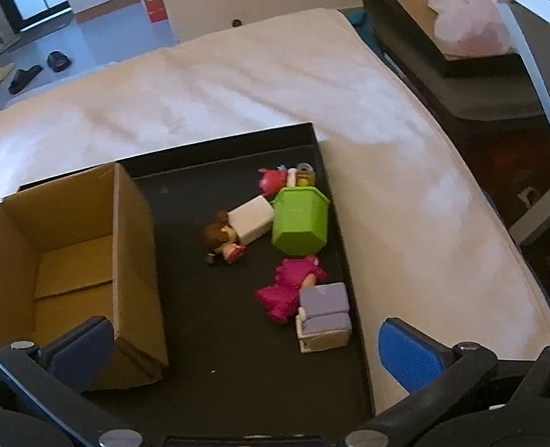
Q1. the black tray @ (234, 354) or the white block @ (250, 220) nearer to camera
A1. The black tray

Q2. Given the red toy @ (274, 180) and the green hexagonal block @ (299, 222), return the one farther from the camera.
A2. The red toy

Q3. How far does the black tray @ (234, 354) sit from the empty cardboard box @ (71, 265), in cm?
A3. ~21.6 cm

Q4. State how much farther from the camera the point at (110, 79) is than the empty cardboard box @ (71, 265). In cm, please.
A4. ~31.6 cm

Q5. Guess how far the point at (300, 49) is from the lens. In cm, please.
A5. ~67.1 cm

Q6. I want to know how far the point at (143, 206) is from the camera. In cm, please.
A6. ~41.0 cm

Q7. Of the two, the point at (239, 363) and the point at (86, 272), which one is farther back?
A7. The point at (86, 272)

